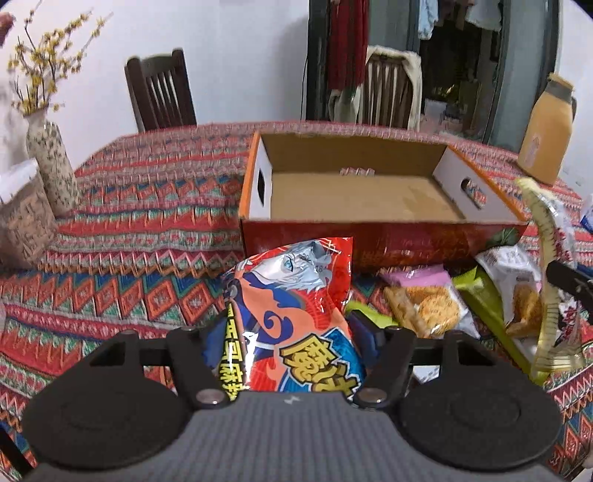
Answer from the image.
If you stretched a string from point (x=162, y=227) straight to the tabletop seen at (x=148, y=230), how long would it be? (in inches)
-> 0.8 inches
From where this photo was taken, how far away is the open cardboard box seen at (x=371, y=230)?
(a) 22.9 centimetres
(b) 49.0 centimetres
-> a
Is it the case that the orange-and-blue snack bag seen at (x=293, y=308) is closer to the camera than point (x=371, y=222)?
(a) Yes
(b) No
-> a
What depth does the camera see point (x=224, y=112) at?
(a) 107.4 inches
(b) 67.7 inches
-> b
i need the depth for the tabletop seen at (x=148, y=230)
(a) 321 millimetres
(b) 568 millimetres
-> a
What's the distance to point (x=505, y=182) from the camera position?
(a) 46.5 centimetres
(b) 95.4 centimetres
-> a
